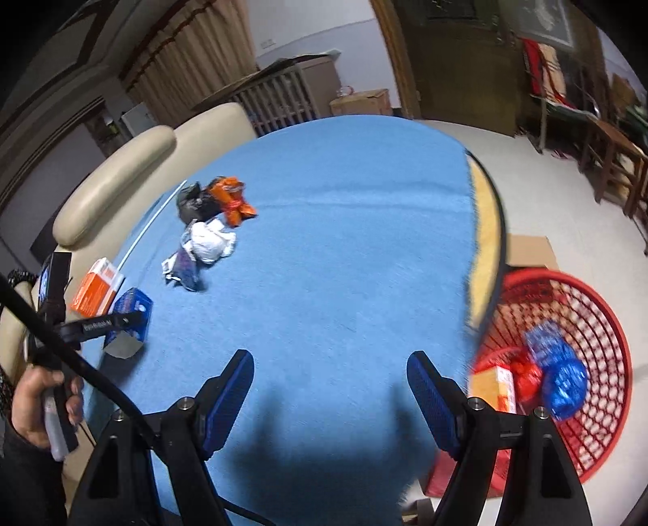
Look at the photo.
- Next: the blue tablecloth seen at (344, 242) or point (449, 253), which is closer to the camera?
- Point (449, 253) is in front.
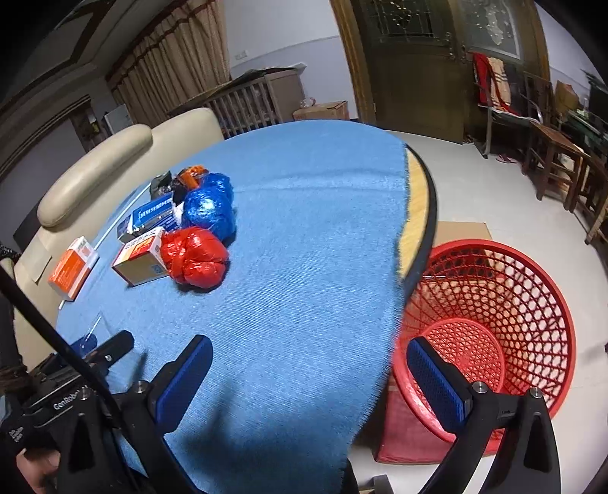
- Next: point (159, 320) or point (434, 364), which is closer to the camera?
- Point (434, 364) is in front.
